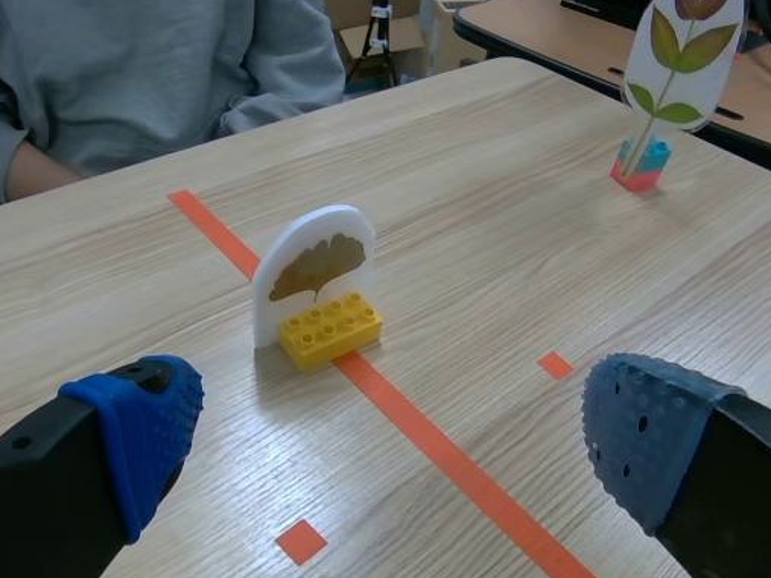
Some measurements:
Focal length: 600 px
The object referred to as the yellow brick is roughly 6.6 cm long.
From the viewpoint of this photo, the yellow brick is 39.6 cm away.
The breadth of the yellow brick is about 3.6 cm.
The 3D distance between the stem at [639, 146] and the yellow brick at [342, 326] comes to 36.9 cm.
